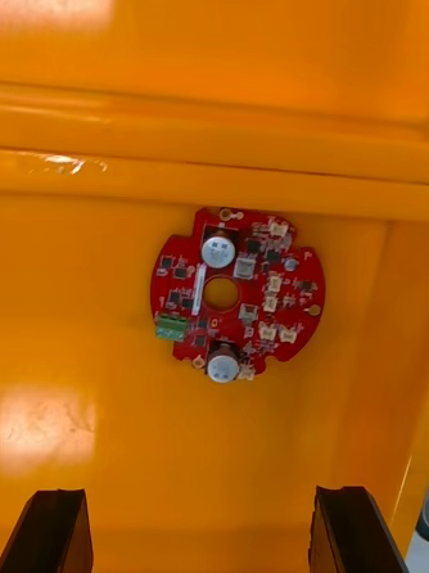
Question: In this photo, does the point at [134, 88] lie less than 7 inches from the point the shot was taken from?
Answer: No

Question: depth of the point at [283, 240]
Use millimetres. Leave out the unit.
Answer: 254

